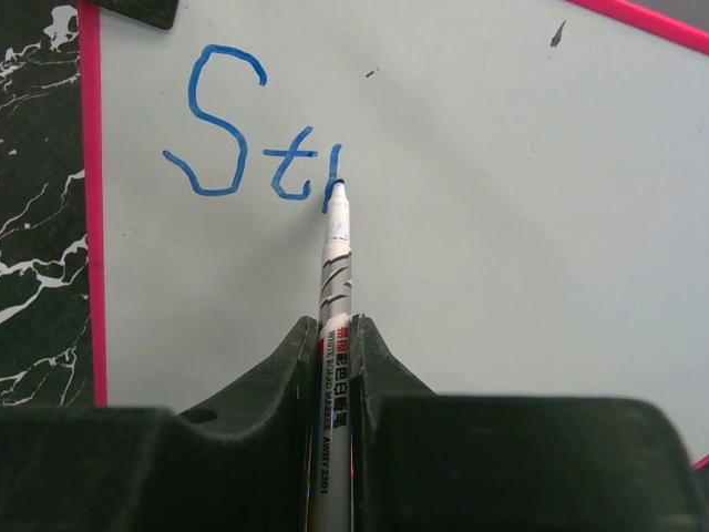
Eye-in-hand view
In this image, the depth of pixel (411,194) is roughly 7.6in.
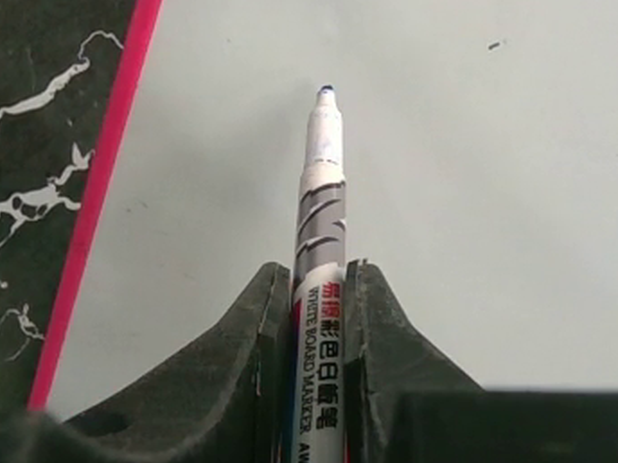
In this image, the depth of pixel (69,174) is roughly 15.2in.
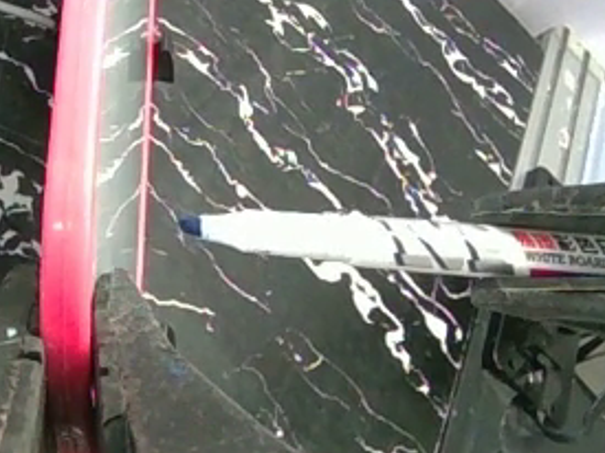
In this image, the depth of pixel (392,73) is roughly 26.7in.
